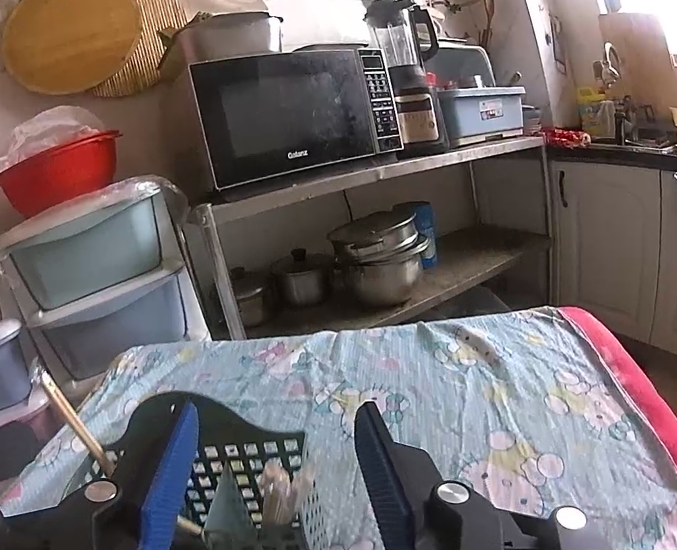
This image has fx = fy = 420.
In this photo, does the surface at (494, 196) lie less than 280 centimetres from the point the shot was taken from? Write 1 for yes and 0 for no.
1
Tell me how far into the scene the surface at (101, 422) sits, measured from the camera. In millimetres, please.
About 478 millimetres.
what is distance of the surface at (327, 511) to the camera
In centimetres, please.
32.0 centimetres, roughly.
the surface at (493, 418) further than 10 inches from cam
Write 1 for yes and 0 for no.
1
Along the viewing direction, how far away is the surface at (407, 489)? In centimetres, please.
It's about 8.3 centimetres away.
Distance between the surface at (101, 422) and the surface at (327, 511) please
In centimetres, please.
35.5 centimetres
